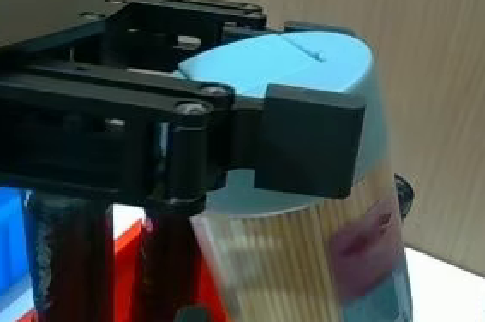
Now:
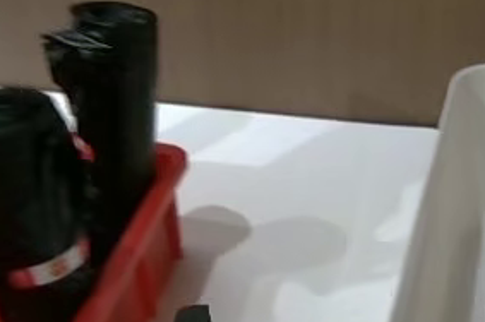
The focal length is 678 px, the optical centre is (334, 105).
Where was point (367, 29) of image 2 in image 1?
out of view
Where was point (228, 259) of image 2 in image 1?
out of view
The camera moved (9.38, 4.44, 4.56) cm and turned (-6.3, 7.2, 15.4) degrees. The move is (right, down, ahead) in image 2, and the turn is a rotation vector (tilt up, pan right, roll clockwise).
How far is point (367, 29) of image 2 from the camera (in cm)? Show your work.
Same point in image 1: out of view, so can't triangulate
Depth ≈ 52.6 cm
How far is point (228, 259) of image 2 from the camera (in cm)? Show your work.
Same point in image 1: out of view, so can't triangulate
Depth ≈ 42.7 cm
